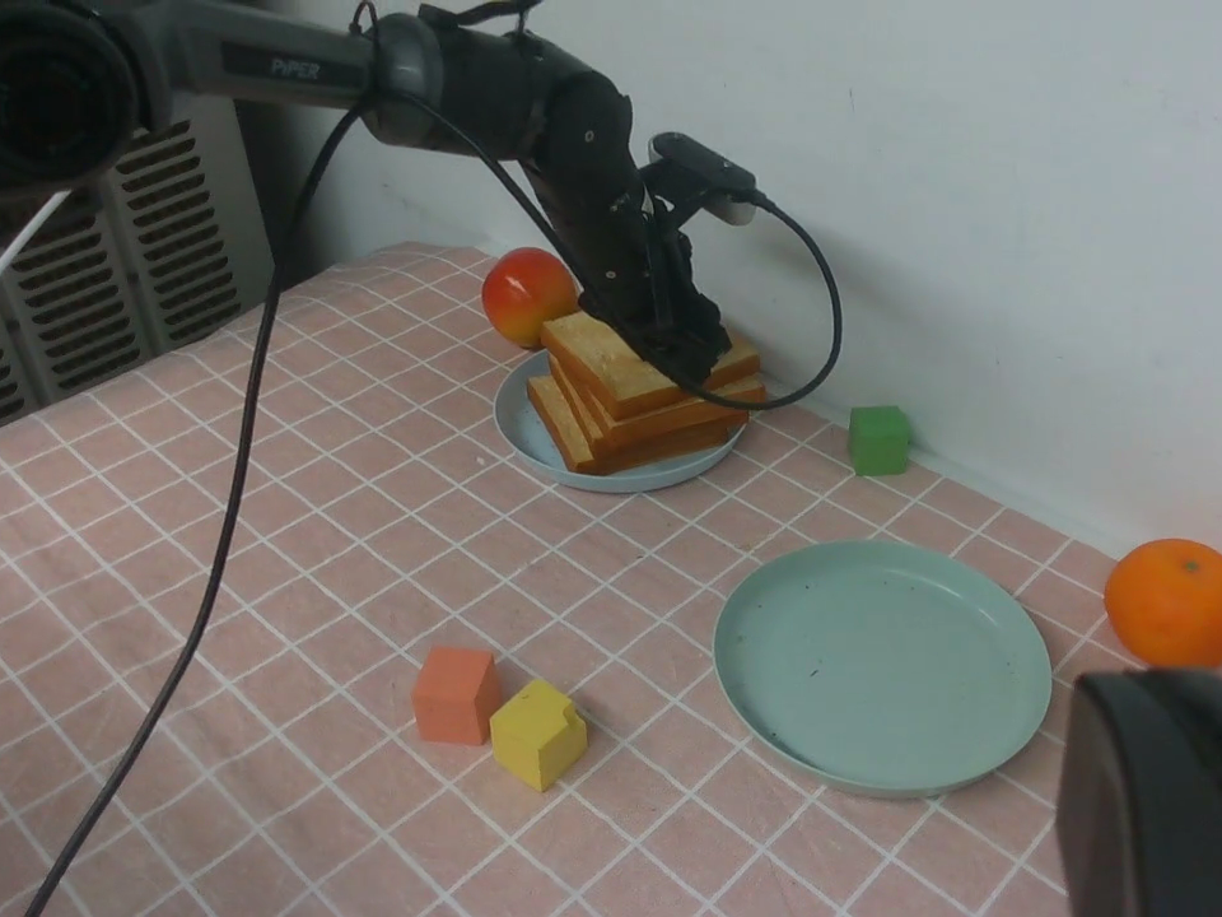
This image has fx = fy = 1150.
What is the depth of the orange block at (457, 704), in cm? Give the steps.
Physical size ≈ 5.1 cm
Opposite edges: (454, 743), (462, 648)
Apparent size = √((462 - 454)² + (743 - 648)²) = 95 px
Distance from the camera = focal length × physical size / apparent size = 1150 × 5.1 / 95 = 61.7 cm
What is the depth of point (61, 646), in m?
0.686
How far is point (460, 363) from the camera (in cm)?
92.7
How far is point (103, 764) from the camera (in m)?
0.617
